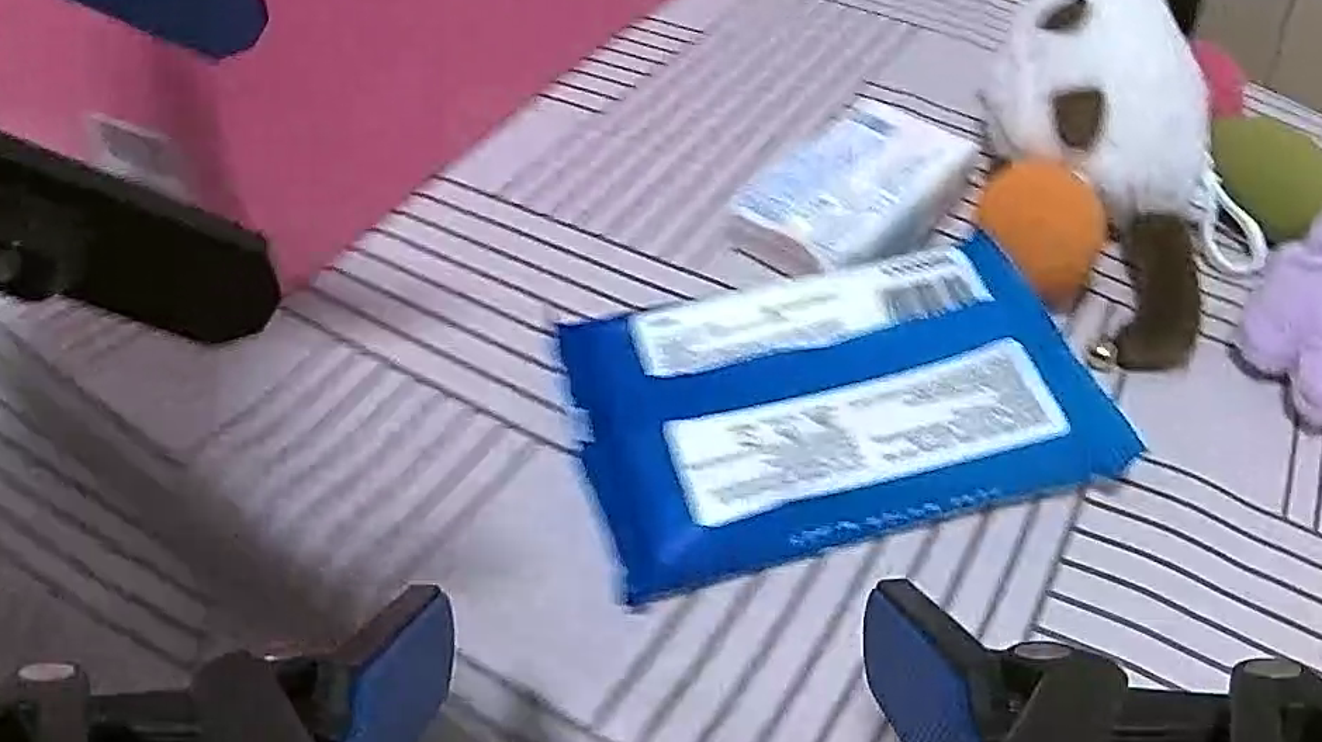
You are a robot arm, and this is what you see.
Operator: Could you estimate how far the orange ball seen at (1040, 212) is from the camera?
Robot: 275 mm
Operator: How long is the blue packet, as best you can tell?
Robot: 122 mm
Operator: Could you figure out which of the white plush seen at (1149, 155) and the blue packet is farther away?
Robot: The white plush
